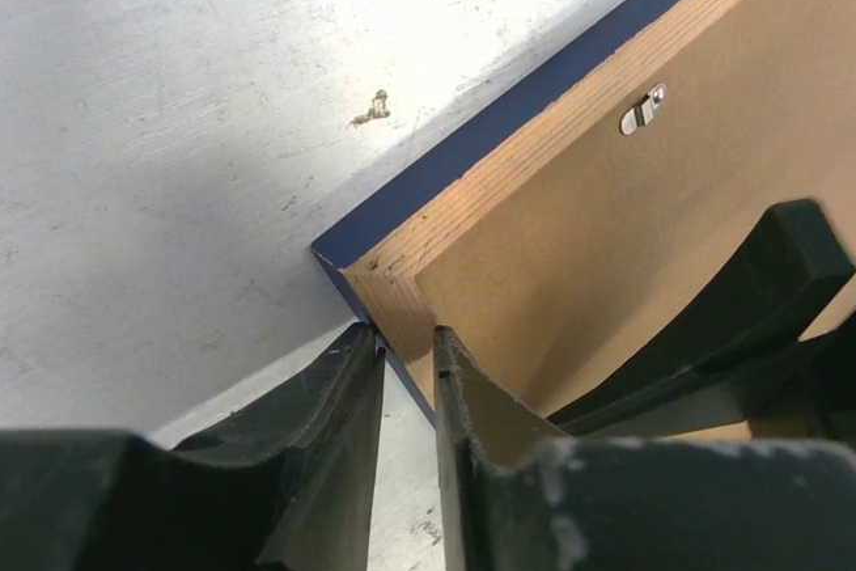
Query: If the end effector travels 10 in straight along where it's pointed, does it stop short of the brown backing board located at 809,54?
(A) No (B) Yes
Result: A
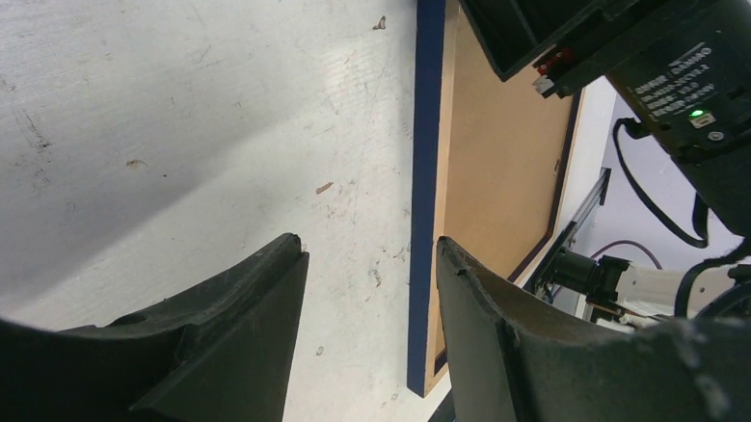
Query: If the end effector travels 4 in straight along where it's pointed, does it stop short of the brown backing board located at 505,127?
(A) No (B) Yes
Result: B
